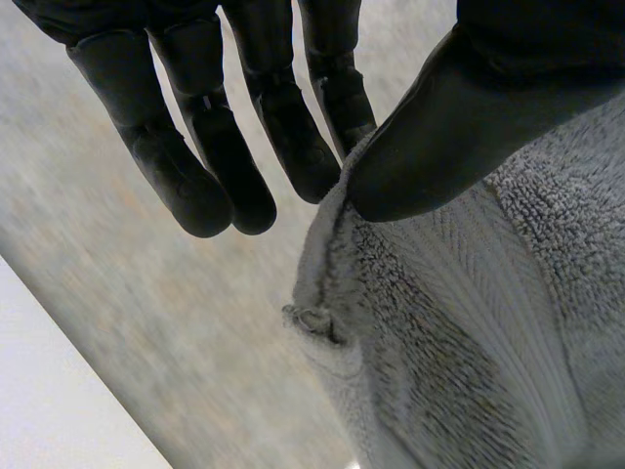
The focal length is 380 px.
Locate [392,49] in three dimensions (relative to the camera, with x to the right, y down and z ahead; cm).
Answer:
(15.3, -36.6, 74.0)

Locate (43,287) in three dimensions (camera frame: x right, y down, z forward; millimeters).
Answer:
(-454, 84, 639)

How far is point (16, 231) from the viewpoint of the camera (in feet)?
2.122

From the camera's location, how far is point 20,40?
689 mm

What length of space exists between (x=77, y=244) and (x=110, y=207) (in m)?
0.083

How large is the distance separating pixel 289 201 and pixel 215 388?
341mm

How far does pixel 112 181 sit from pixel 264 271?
310mm

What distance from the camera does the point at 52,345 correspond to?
23.91 inches

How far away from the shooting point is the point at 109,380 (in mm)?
627

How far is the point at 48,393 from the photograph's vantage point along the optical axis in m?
0.564

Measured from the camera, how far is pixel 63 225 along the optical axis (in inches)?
25.75

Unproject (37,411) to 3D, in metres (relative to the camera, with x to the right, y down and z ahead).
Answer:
(-0.394, 0.249, 0.542)

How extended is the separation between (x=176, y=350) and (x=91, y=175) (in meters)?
0.339

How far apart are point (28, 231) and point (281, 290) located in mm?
444

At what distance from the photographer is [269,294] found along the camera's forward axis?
662 millimetres

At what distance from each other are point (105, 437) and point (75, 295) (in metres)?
0.232

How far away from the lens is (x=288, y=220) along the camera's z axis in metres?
0.682

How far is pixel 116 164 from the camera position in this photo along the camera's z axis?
673mm
